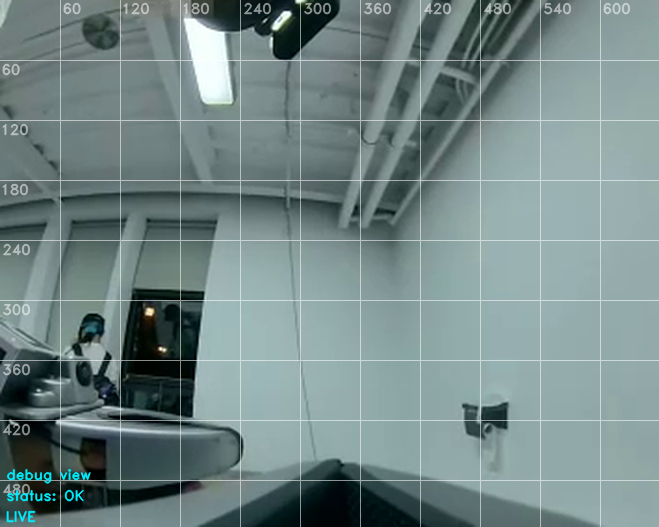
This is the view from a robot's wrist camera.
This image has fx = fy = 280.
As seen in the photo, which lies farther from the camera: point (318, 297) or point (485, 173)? point (318, 297)
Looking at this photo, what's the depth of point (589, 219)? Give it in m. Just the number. 0.65
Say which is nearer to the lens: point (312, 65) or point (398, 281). point (312, 65)
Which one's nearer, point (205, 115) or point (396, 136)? point (396, 136)
